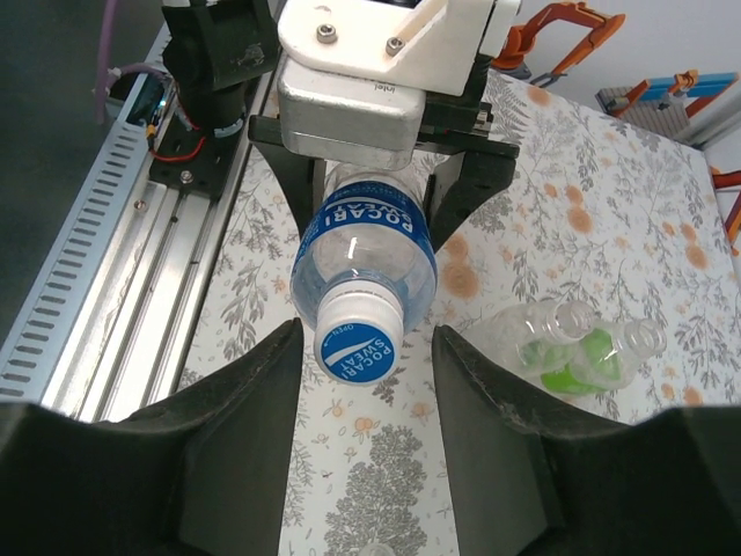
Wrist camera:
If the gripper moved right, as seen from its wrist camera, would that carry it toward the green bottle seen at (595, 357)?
yes
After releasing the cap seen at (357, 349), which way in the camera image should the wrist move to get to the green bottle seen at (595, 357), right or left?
right
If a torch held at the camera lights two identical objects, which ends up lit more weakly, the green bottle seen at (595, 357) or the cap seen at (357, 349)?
the green bottle
